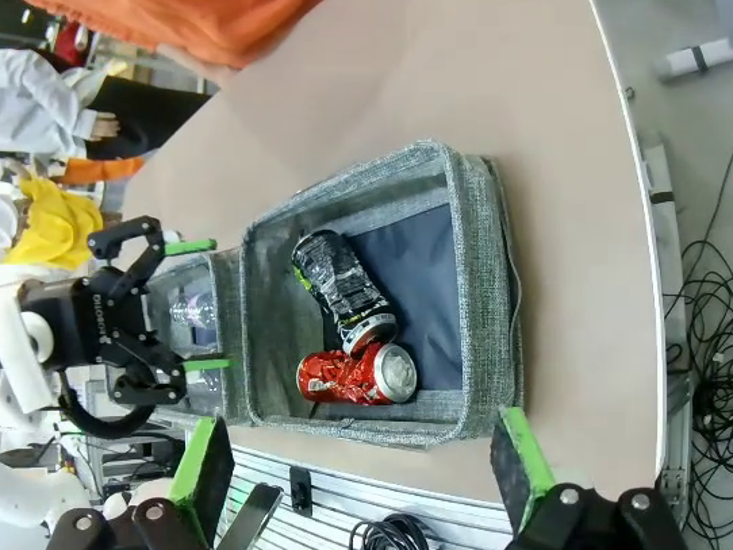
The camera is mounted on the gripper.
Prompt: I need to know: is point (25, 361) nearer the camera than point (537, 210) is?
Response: yes

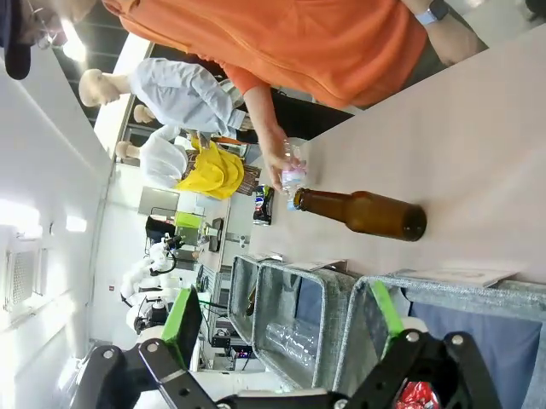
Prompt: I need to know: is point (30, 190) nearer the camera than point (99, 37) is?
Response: yes

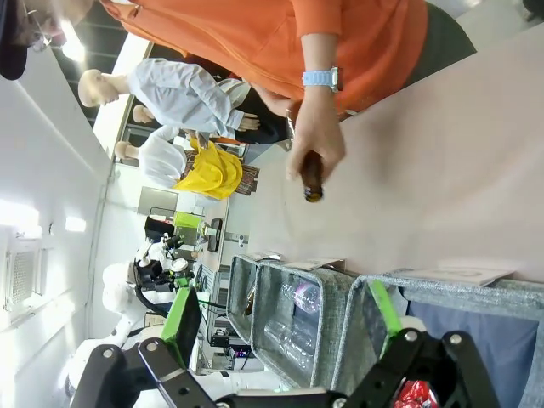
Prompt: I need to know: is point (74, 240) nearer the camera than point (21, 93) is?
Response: no

